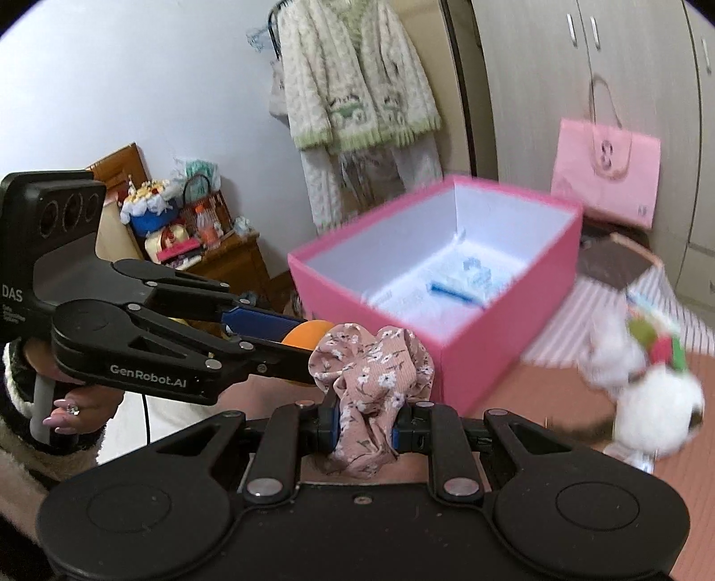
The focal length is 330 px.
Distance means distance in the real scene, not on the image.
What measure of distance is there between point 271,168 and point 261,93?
40.3 cm

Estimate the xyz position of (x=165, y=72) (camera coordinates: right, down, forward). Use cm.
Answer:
(-87.0, -108.3, 98.3)

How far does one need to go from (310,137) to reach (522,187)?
72.8 cm

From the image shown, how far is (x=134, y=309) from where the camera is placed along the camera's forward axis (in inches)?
4.95

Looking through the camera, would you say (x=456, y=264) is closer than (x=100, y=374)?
No

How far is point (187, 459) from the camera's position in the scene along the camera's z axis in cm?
6.0

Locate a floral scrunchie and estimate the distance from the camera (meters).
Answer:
(373, 379), 0.107 meters

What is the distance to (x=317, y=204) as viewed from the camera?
1.158 metres

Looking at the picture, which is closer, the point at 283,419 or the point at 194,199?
the point at 283,419

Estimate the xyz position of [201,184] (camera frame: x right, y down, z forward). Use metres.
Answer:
(-0.698, -0.576, 1.255)

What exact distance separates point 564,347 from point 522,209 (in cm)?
19.4

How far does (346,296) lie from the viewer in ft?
0.871

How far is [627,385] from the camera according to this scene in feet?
0.690

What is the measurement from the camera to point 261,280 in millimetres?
1354

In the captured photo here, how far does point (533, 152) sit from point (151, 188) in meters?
1.409

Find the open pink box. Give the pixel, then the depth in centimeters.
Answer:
(504, 334), 26.0 centimeters

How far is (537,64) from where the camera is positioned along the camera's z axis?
0.683m

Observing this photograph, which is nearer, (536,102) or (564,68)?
(564,68)

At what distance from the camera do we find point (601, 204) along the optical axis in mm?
694
